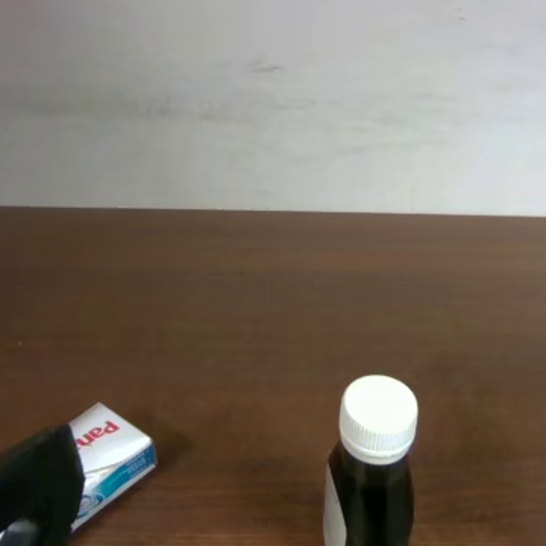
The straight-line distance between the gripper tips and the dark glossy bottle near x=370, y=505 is 11.5 cm.
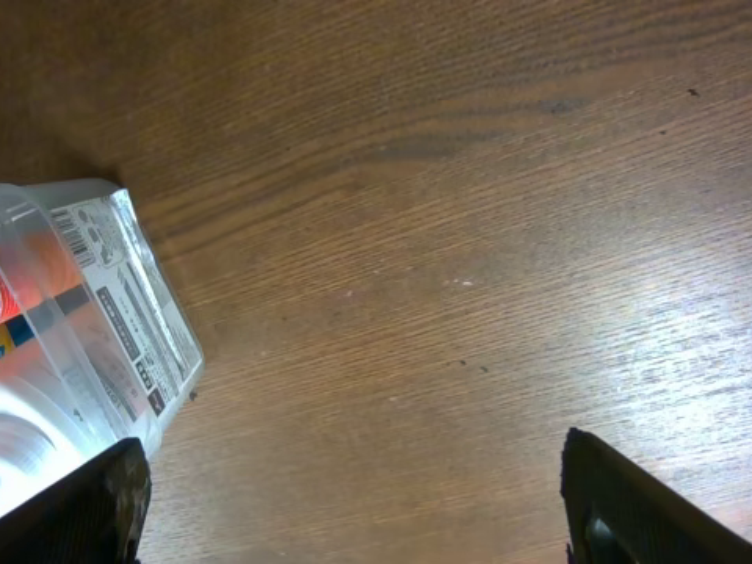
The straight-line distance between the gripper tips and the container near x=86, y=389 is 11.4 cm.
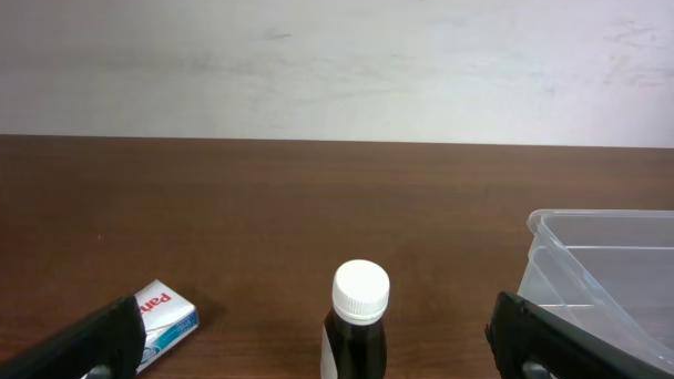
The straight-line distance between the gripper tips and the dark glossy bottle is 11.6 cm.
